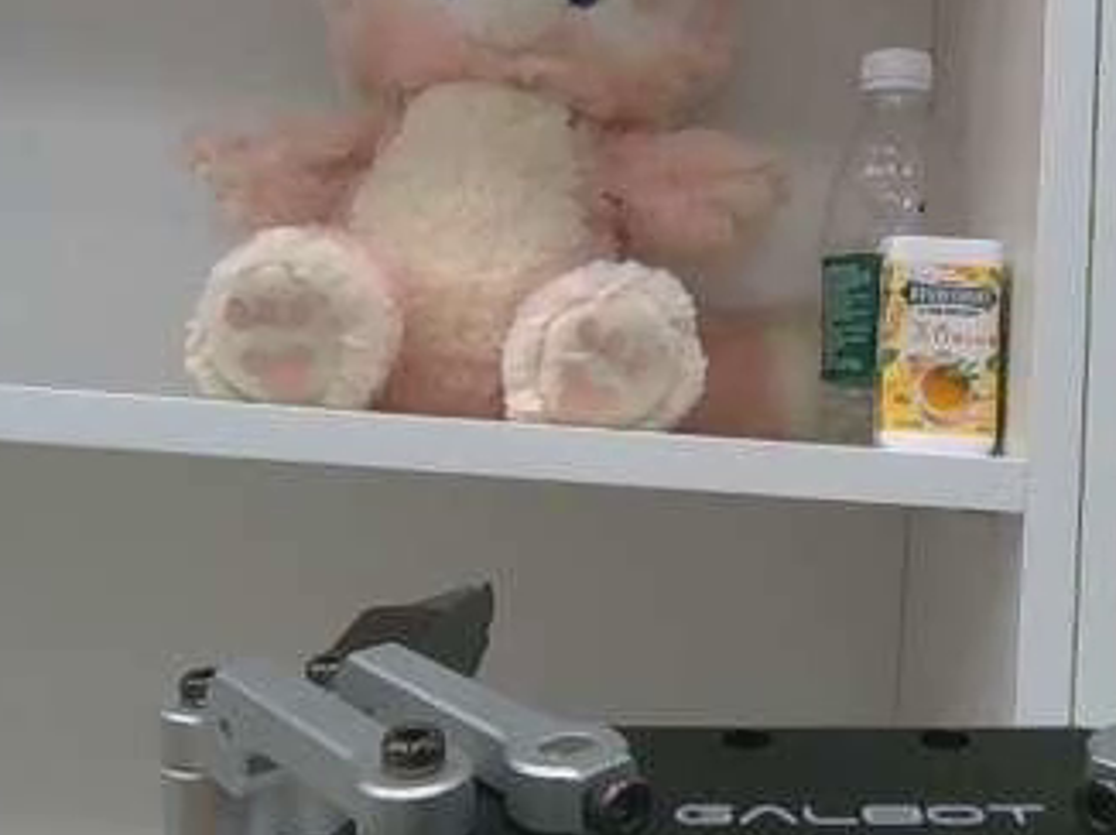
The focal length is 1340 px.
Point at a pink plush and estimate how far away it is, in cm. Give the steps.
Pixel: (463, 244)
Endpoints: (266, 130), (768, 155)
Apparent size = √((768 − 266)² + (155 − 130)²) = 503 px
Physical size ≈ 21.3 cm
Distance = focal length × physical size ÷ apparent size = 1340 × 21.3 ÷ 503 = 56.7 cm
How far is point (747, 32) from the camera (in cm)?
70.8
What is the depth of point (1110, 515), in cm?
44.6
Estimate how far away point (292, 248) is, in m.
0.457
